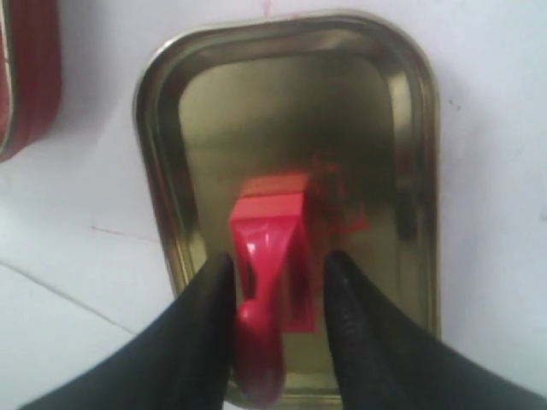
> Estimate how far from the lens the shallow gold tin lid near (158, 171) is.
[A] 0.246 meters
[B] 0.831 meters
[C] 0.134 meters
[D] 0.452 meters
[C] 0.134 meters
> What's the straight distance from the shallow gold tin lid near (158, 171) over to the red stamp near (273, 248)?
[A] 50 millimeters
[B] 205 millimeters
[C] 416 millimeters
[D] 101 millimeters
[A] 50 millimeters
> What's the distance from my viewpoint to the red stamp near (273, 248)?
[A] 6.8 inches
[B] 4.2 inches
[B] 4.2 inches
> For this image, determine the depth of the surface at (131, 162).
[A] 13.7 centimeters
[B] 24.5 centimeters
[A] 13.7 centimeters
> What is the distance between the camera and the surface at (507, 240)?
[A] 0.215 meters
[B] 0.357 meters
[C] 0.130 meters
[C] 0.130 meters
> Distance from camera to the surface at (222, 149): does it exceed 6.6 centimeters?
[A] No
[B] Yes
[B] Yes
